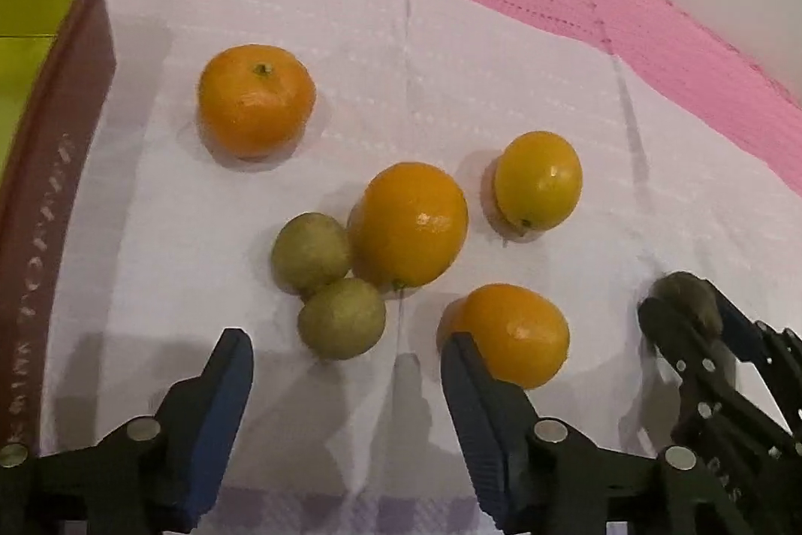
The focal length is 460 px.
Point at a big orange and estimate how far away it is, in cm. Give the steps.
Location: (408, 222)
Opposite edges: (360, 200), (457, 256)
Span in the image = sqrt((457 - 360)^2 + (256 - 200)^2) = 112 px
Real span: about 3.5 cm
Distance from the camera = focal length * real span / span in the image = 460 * 3.5 / 112 = 14.4 cm
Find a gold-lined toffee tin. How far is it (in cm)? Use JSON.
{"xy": [43, 192], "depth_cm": 11.2}
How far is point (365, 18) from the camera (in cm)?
20.3
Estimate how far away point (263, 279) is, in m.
0.147
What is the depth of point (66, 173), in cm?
12.9
